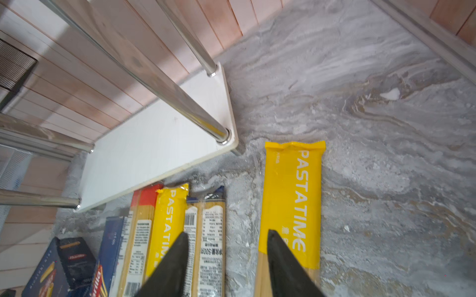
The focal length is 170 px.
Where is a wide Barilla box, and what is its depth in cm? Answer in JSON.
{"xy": [62, 277], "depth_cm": 35.8}
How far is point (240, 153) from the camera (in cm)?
32.9
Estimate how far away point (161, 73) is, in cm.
17.1
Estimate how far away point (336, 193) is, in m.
0.239
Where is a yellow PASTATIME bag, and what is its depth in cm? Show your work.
Location: (291, 193)
Edge pixels: (262, 202), (320, 205)
Size in the image = √((320 − 262)² + (205 − 202)²) = 58 px
True size ≈ 8.1 cm
Depth = focal length × true size ÷ size in the image = 170 × 8.1 ÷ 58 = 23.7 cm
